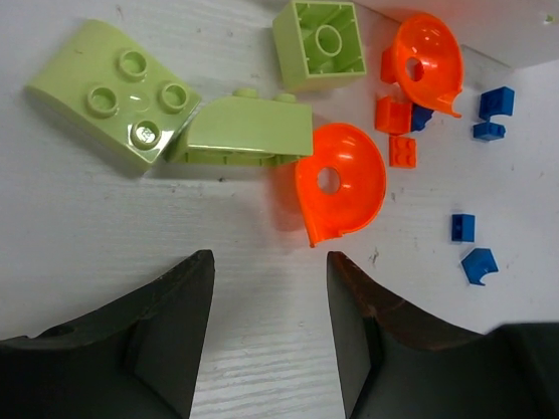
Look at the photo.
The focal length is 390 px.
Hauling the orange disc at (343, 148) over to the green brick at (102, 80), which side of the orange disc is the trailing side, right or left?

Right.

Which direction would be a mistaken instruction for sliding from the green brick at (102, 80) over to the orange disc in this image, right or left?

Left.

